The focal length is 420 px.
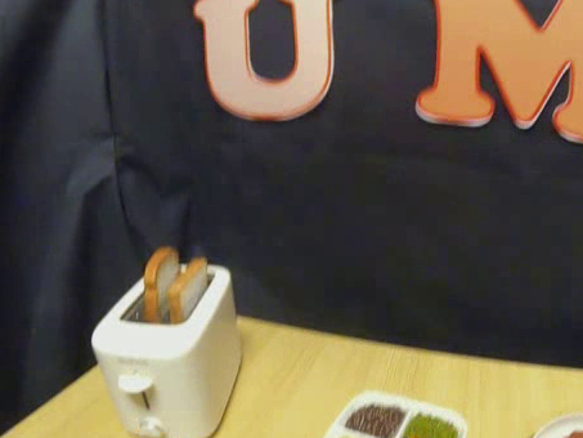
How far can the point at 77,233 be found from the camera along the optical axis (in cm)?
81.7

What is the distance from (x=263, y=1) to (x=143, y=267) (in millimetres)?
711

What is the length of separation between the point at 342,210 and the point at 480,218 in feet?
0.755

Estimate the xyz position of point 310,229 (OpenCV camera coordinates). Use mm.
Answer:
(35, 22, 759)

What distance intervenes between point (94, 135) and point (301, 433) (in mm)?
781

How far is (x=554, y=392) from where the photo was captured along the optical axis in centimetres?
48.9

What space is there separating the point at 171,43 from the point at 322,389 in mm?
784

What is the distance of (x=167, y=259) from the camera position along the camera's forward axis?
50.5 cm

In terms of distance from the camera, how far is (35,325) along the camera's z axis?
757 millimetres

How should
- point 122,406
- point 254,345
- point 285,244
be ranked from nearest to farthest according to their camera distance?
point 122,406 < point 254,345 < point 285,244

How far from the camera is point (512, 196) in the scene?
1.857ft

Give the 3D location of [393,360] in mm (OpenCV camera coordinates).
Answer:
(164, 255, 625)

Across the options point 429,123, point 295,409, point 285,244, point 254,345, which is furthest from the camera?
point 285,244

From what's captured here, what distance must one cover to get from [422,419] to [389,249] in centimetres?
32.7

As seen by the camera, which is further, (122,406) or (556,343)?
(556,343)

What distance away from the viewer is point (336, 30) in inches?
24.27

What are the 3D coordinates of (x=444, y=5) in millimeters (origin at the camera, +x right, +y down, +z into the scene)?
(221, -371, 522)

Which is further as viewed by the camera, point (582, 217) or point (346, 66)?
point (346, 66)

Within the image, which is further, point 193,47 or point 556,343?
point 193,47

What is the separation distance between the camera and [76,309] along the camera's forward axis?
816 mm

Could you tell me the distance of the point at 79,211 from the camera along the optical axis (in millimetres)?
813

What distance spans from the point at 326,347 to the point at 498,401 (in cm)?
30.2

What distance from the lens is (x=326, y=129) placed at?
683mm
